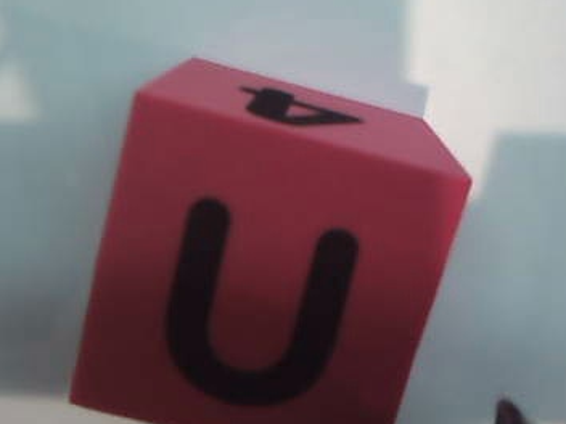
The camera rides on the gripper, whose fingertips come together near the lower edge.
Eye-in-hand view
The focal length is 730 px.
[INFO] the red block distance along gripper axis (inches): 1.0
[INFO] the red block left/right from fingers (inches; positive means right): 0.3
